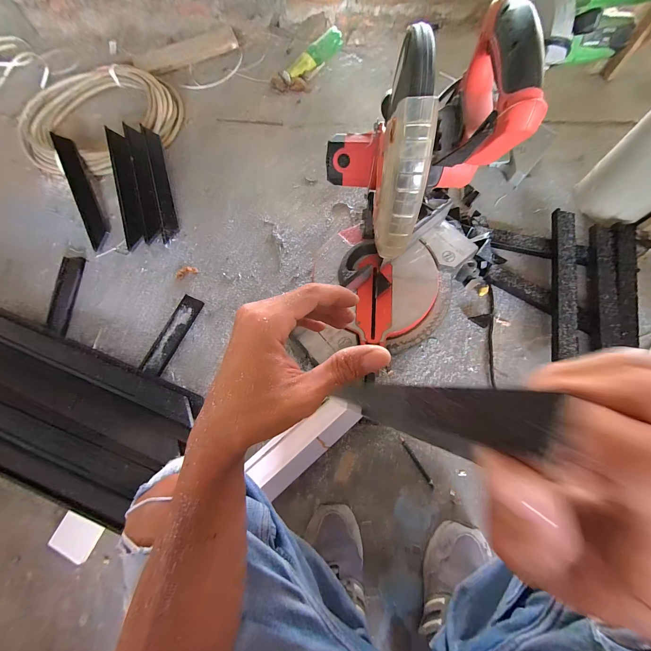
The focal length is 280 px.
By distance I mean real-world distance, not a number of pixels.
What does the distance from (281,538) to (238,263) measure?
57.9 centimetres

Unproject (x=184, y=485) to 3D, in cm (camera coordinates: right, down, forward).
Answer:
(-9.7, 11.1, 19.5)

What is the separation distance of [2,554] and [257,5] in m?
1.571

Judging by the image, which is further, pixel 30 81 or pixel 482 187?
pixel 30 81

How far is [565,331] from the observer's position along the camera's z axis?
583 millimetres

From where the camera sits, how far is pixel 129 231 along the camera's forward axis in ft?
2.329

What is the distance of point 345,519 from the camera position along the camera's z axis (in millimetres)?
498

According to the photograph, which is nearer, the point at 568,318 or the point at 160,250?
the point at 568,318

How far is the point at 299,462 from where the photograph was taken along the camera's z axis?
0.501 m

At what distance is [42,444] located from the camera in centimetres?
52.0

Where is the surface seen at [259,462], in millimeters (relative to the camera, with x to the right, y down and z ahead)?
(-122, 253, 522)

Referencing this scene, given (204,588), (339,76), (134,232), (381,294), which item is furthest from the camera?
(339,76)

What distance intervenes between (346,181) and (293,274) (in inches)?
9.59

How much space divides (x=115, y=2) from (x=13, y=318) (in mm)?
1037

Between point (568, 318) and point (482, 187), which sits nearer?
point (568, 318)

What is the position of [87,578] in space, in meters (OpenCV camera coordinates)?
(-0.436, 0.465, 0.519)

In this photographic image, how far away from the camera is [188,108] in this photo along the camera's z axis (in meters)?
0.856

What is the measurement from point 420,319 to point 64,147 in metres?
0.994

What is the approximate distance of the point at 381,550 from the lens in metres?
0.515

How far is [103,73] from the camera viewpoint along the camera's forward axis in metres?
0.836

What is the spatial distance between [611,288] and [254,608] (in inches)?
32.90

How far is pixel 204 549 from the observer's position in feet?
0.658

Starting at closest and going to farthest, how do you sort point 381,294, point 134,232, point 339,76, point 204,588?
point 204,588 < point 381,294 < point 134,232 < point 339,76
